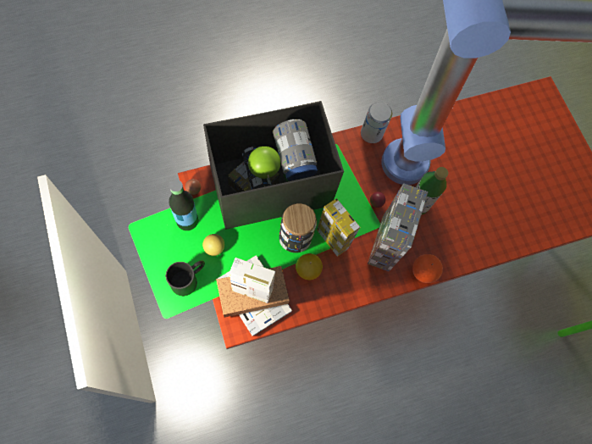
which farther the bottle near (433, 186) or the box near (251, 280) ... bottle
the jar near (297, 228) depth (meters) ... 1.33
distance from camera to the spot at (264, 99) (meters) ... 2.50
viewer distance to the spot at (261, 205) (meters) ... 1.38
